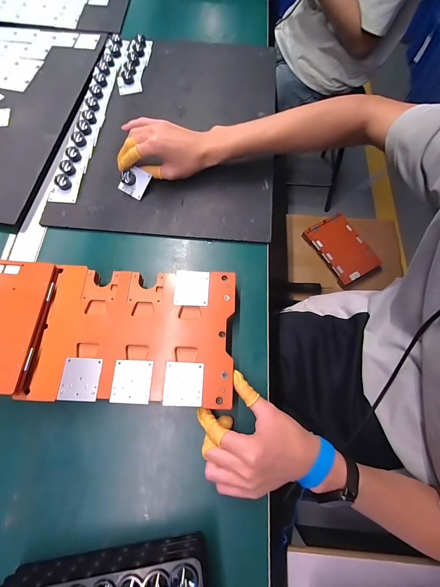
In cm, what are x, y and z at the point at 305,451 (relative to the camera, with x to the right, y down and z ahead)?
(9.2, 17.0, 29.0)

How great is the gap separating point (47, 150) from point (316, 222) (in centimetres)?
85.6

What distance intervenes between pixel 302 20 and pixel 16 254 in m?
0.94

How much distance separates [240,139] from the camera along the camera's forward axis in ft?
1.33

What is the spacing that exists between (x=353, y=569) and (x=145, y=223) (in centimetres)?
71.0

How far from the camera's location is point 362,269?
910mm

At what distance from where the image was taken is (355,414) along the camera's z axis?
1.477 feet

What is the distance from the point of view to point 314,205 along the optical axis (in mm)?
1252

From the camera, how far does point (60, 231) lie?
420mm

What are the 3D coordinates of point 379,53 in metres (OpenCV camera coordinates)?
(0.408, -0.615, 0.689)

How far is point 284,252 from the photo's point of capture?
3.180 ft

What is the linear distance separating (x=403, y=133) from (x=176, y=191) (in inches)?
12.40

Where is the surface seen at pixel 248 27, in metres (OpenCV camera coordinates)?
(0.071, -0.667, 0.672)

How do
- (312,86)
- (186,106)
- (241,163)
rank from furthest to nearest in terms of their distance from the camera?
(312,86) > (186,106) > (241,163)

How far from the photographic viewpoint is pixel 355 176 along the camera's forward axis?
3.962 ft

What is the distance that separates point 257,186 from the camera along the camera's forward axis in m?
0.45

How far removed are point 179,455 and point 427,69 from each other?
5.973ft

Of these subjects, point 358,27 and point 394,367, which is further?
point 358,27

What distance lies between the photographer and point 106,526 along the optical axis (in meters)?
0.29

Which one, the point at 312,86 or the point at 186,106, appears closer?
the point at 186,106

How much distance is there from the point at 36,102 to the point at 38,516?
0.64 meters

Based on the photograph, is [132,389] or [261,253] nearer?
[132,389]

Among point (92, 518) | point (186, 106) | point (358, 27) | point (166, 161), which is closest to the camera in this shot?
point (92, 518)
